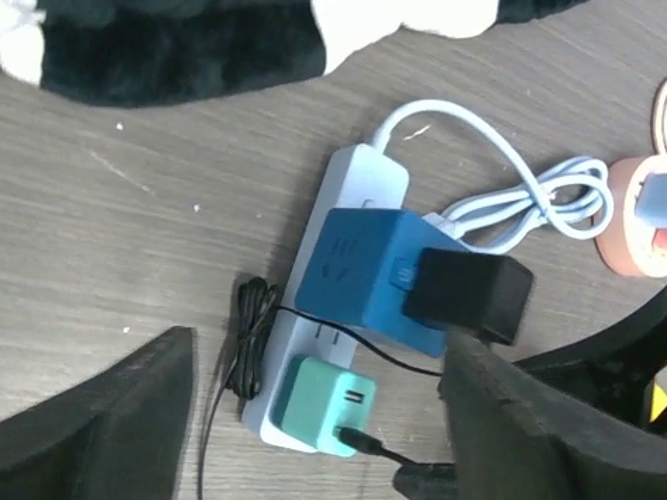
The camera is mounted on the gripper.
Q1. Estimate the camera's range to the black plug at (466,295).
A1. The camera is 26.0 cm from the black plug at (466,295).

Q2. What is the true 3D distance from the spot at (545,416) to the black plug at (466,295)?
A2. It's about 17.3 cm.

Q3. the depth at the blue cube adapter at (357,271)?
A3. Looks like 29.1 cm.

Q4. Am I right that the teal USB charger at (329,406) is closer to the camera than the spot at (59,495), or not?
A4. no

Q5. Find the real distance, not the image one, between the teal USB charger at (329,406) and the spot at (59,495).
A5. About 21.9 cm apart.

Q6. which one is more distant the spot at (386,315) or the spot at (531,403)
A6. My answer is the spot at (386,315).

